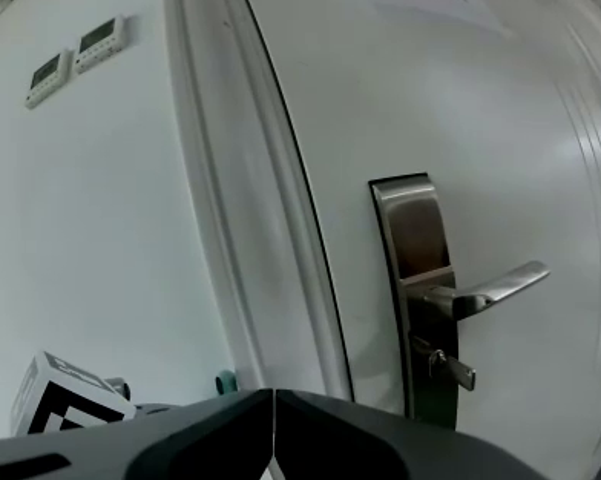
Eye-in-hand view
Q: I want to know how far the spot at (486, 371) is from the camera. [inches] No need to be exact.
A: I'd say 9 inches.
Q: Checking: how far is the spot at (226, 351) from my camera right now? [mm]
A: The spot at (226, 351) sits about 211 millimetres away.
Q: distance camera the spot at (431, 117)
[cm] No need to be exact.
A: Roughly 24 centimetres from the viewpoint.
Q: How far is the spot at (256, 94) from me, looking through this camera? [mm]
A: About 225 millimetres from the camera.
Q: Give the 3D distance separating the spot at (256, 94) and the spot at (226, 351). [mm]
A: Approximately 270 millimetres.
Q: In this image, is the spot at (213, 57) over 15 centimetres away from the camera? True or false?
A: True.
